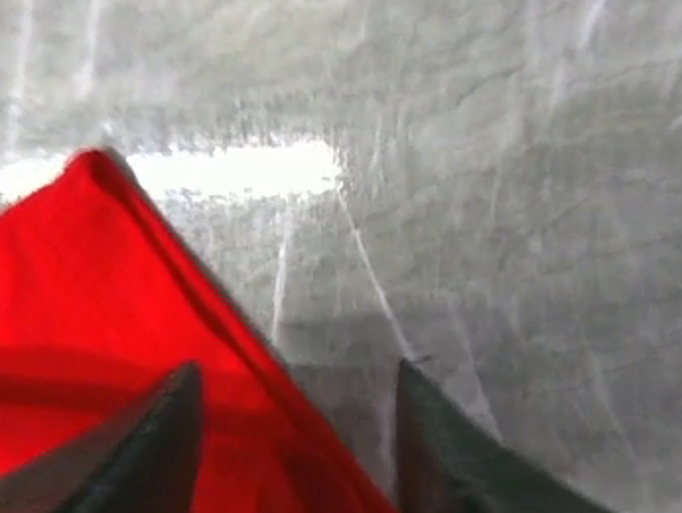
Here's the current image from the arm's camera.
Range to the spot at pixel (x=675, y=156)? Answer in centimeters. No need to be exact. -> 14 cm
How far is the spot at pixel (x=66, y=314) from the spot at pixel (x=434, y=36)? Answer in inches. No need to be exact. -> 4 in
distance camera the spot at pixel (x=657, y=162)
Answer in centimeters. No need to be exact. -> 14 cm
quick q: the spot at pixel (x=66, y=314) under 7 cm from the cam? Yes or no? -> no
